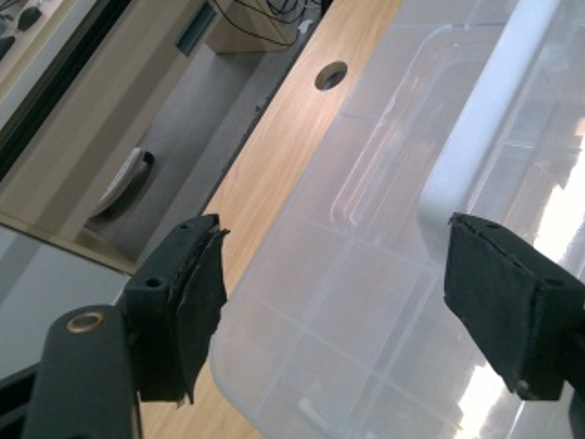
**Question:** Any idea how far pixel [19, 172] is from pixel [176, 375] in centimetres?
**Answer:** 140.5 centimeters.

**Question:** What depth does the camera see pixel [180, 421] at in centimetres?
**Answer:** 41.4 centimeters.

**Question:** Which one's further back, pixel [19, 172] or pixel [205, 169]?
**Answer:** Pixel [205, 169].

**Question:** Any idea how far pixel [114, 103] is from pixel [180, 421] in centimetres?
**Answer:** 122.1 centimeters.

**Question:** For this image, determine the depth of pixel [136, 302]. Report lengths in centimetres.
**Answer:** 6.9 centimeters.

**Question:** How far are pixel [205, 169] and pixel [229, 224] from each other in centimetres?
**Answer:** 124.9 centimeters.

